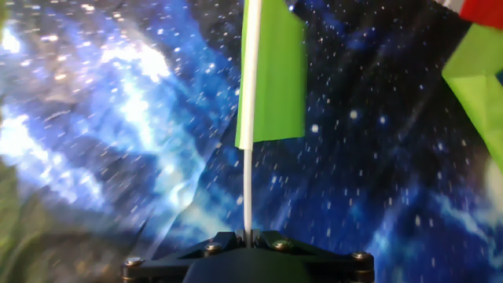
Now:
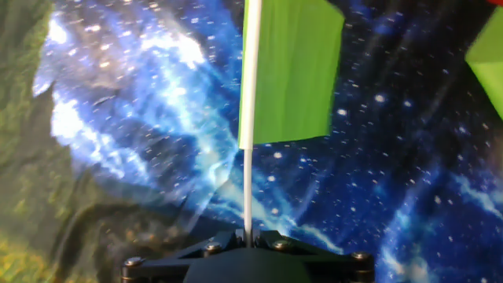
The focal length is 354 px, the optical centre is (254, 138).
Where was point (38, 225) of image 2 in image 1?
out of view
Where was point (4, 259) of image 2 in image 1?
out of view
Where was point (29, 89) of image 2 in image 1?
out of view
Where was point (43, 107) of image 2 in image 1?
out of view
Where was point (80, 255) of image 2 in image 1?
out of view
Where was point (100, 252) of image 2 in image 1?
out of view
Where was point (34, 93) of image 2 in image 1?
out of view
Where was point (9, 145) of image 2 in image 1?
out of view
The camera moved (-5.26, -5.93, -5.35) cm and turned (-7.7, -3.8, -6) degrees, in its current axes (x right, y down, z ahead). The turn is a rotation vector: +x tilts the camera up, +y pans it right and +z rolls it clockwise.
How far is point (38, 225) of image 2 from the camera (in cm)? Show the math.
In image 1: out of view, so can't triangulate
Depth ≈ 64.8 cm
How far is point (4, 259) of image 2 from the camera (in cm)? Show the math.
In image 1: out of view, so can't triangulate
Depth ≈ 67.5 cm
